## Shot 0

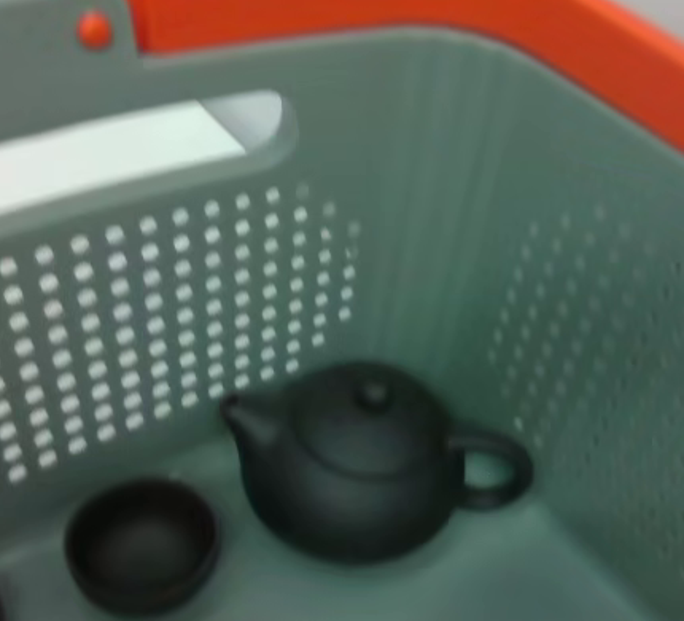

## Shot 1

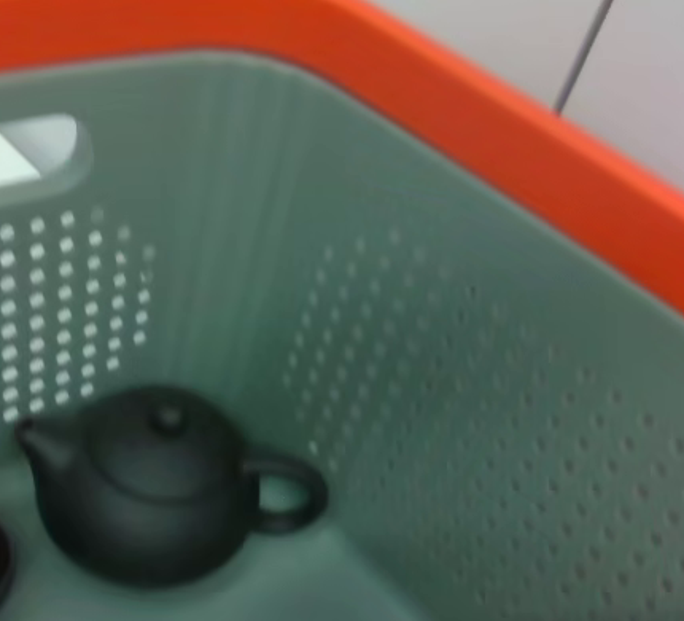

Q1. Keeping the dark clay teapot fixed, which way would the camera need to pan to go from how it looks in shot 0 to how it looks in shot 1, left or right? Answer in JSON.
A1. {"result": "right"}

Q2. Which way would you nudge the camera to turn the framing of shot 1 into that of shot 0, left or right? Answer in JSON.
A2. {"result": "left"}

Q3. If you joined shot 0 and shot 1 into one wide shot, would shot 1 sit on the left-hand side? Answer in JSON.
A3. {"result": "no"}

